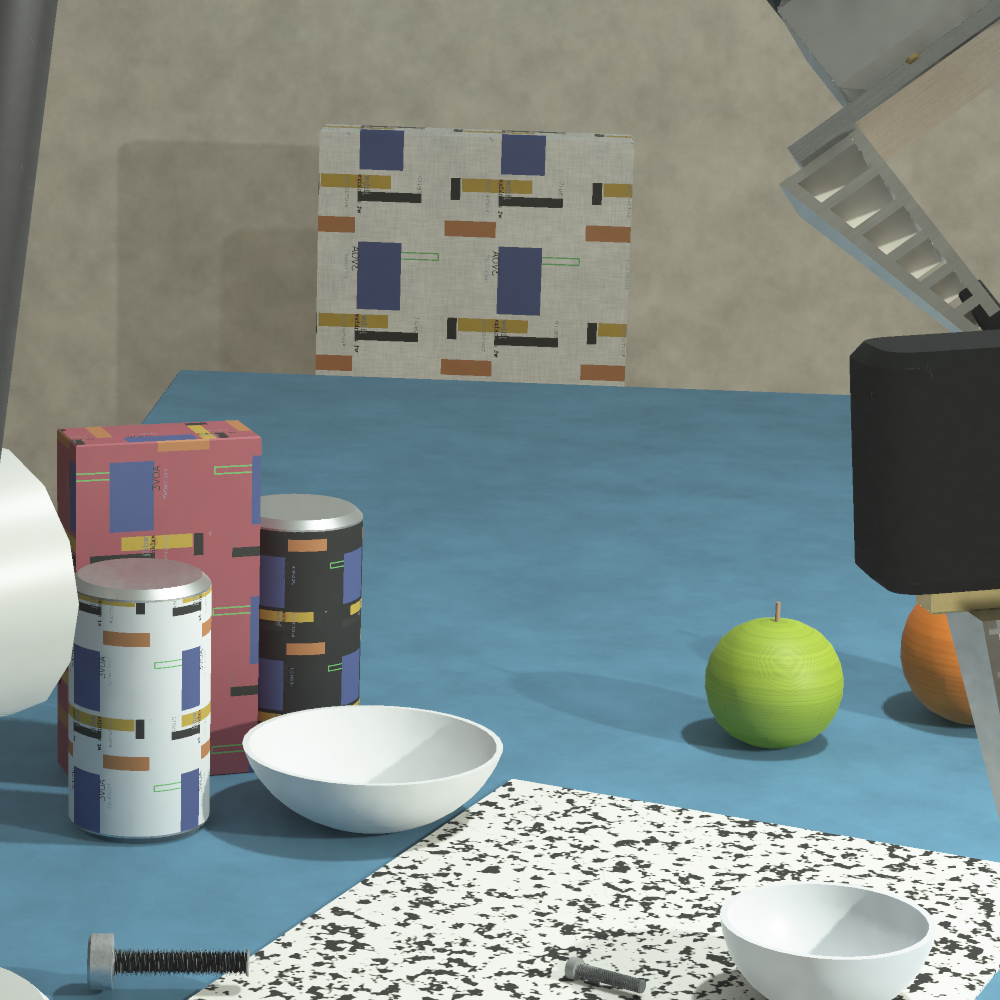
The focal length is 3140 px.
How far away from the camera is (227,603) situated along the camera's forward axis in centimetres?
153.9

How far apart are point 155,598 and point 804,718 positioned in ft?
1.19

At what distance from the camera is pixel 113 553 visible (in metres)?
1.51

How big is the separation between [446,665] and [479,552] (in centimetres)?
25.8

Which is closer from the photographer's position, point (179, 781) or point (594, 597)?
point (179, 781)

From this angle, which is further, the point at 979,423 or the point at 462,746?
the point at 462,746

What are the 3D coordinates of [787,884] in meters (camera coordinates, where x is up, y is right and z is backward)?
(-0.162, 0.121, -1.326)

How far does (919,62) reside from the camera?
0.77m

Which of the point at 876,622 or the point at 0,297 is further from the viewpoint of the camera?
the point at 876,622

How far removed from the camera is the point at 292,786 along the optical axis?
57.10 inches

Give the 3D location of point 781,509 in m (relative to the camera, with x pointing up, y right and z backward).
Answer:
(-0.007, 0.193, -2.150)

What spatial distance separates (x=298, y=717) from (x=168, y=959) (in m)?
0.28

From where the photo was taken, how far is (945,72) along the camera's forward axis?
2.543ft

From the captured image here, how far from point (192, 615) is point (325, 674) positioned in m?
0.16

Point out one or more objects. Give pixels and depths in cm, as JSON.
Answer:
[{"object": "can", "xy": [309, 603], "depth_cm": 157.4}]

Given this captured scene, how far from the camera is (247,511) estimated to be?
153.2 centimetres

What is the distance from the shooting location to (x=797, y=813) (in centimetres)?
153.0

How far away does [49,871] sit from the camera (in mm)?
1420
